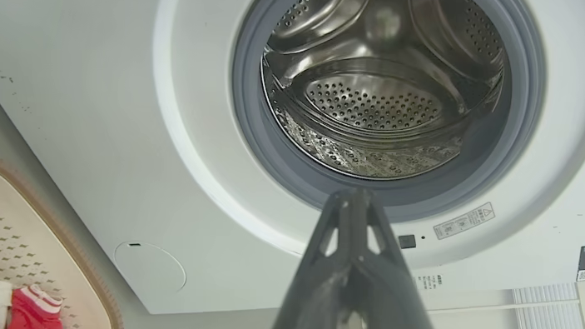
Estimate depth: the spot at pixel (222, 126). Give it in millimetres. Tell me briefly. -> Maybe 519 mm.
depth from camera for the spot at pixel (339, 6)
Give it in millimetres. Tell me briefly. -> Roughly 775 mm.
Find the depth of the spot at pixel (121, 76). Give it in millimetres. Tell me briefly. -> It's roughly 494 mm from the lens.
